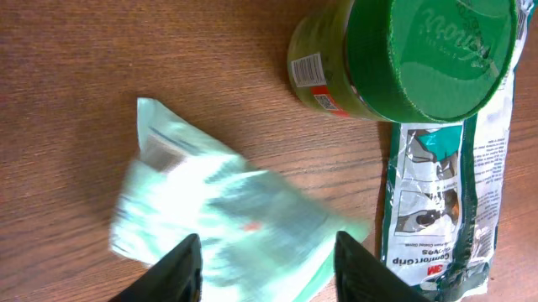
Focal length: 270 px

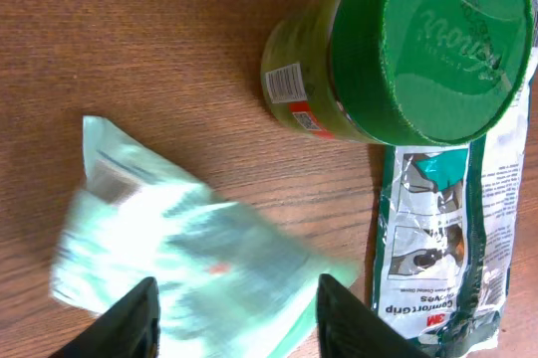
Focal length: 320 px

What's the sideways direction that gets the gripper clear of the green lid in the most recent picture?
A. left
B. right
A. left
